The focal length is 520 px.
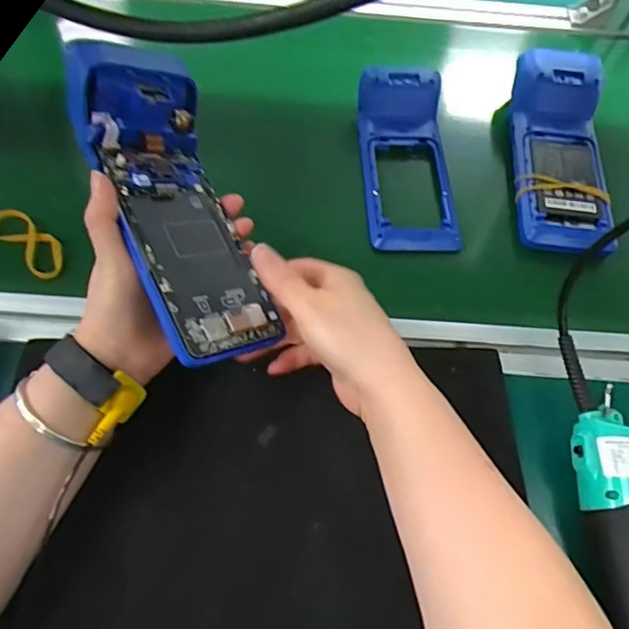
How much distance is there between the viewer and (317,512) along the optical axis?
0.339 meters

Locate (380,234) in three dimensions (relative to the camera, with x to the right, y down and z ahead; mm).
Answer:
(57, -70, 454)

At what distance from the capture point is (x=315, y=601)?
1.087ft

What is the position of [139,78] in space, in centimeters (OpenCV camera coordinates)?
(-11.7, -15.8, 34.7)

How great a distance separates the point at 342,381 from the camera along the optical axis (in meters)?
0.306

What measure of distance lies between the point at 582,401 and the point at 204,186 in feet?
1.016

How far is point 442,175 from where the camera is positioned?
0.494 metres

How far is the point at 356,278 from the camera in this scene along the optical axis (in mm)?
331

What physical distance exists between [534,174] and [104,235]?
380 millimetres

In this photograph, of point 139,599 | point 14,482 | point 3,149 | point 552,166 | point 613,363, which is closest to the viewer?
point 14,482

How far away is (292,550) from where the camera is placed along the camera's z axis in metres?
0.332

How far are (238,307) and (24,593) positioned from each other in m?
0.203

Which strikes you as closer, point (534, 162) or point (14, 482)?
point (14, 482)

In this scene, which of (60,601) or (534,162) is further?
(534,162)

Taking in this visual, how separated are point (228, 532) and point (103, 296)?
170 millimetres

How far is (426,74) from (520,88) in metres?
0.099

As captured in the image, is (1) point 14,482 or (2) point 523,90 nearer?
(1) point 14,482

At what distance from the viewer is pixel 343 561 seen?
0.345 m

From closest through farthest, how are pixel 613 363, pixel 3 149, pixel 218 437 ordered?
1. pixel 218 437
2. pixel 613 363
3. pixel 3 149

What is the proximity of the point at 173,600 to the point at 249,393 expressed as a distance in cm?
13.3

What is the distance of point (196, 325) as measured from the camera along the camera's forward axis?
0.315m

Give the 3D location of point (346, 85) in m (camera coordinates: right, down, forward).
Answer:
(0.036, -0.259, 0.588)

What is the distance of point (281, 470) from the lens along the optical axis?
35.1 centimetres
